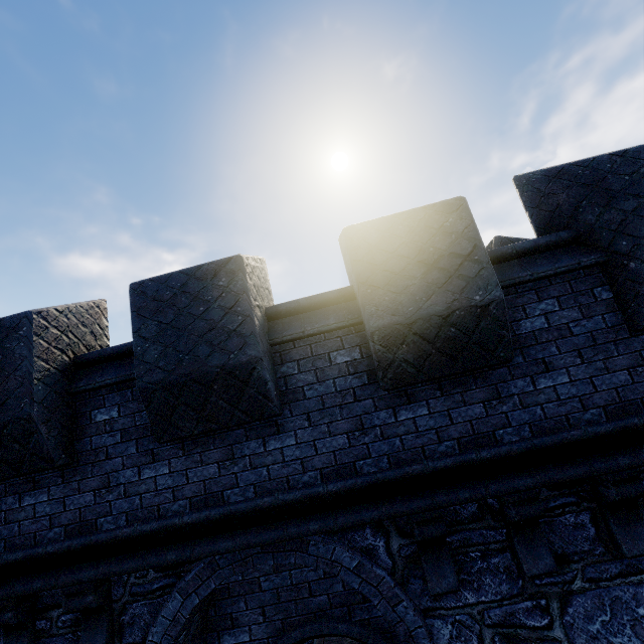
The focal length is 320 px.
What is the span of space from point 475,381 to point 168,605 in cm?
433

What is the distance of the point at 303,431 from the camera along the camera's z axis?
357 centimetres

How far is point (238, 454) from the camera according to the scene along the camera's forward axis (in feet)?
11.8

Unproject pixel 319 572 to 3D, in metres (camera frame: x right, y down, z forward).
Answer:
(-0.04, 3.56, 4.59)

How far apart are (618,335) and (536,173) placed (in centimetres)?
214

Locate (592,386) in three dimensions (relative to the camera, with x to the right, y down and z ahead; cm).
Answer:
(280, 67, 334)

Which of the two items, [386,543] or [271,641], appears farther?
[271,641]

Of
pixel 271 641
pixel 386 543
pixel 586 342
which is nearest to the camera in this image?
pixel 586 342

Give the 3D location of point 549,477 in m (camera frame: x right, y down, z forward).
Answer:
(2.31, 1.57, 3.26)

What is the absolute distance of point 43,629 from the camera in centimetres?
389

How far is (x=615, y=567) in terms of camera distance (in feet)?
11.1

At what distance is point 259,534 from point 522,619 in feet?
9.51

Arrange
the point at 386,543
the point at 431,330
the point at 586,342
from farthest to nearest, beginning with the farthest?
the point at 386,543 → the point at 586,342 → the point at 431,330

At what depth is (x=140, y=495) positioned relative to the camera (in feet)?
11.9

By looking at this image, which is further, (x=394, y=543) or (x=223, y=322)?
(x=394, y=543)

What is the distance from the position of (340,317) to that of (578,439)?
2.69 meters

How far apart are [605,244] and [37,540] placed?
7171 mm

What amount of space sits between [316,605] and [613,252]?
581cm

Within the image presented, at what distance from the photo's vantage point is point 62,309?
4160mm

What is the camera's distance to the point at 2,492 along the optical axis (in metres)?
3.82

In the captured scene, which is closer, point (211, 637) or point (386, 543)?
point (386, 543)

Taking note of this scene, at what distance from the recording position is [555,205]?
12.8ft

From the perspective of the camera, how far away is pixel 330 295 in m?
3.89
